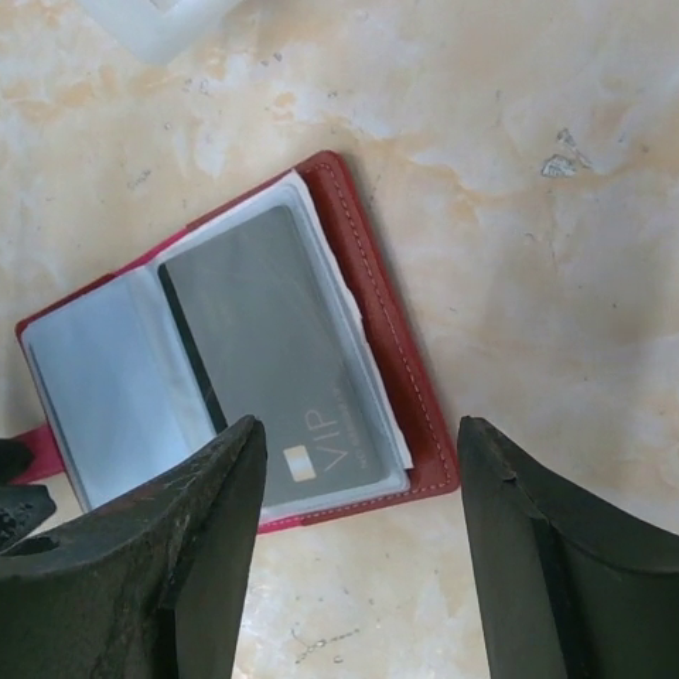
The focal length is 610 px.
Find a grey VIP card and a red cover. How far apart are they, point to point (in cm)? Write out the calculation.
Grey VIP card: pixel (241, 283), depth ≈ 18.7 cm
Red cover: pixel (324, 173), depth ≈ 17.3 cm
Difference in the image plane ≈ 4.0 cm
Depth difference = 18.7 - 17.3 = 1.4 cm
Total distance = sqrt(difference in the image plane^2 + depth difference^2) = sqrt(4.0^2 + 1.4^2) = 4.2 cm
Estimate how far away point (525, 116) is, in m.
0.155
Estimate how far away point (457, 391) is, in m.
0.174
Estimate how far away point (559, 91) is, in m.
0.151
